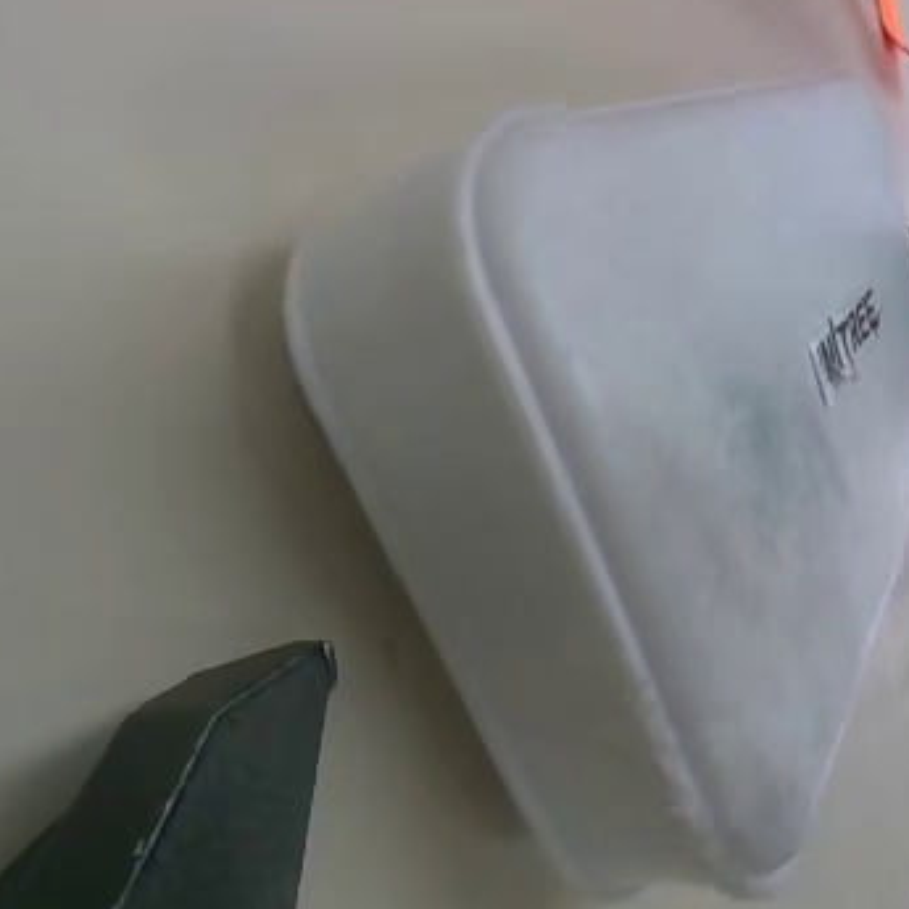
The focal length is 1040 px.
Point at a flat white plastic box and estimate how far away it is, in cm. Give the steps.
Pixel: (646, 465)
Opposite edges: (552, 108), (755, 894)
Size in the image = sqrt((755 - 552)^2 + (894 - 108)^2) = 812 px
True size: about 8.1 cm
Distance from the camera = focal length * true size / size in the image = 1040 * 8.1 / 812 = 10.4 cm
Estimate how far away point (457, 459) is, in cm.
9.2
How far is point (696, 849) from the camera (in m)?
0.104
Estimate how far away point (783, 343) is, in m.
0.141
